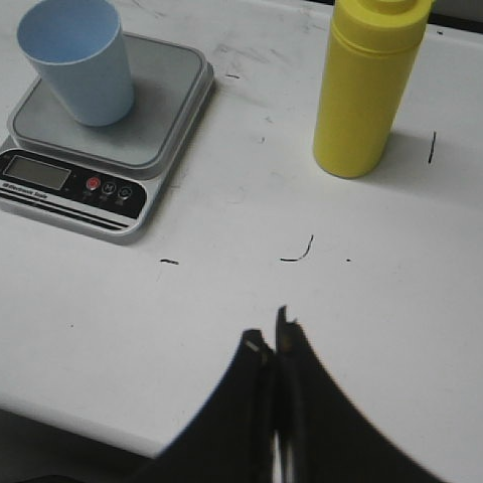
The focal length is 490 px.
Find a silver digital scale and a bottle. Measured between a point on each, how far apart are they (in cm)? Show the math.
Silver digital scale: at (94, 181), depth ≈ 42.1 cm
Bottle: at (375, 35), depth ≈ 31.0 cm
Gap across the image ≈ 22.8 cm
Depth gap = 42.1 - 31.0 = 11.1 cm
Total distance = √(gap across the image² + depth gap²) = √(22.8² + 11.1²) = 25.4 cm
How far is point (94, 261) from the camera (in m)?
0.410
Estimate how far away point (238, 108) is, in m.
0.488
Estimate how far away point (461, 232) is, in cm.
42.5
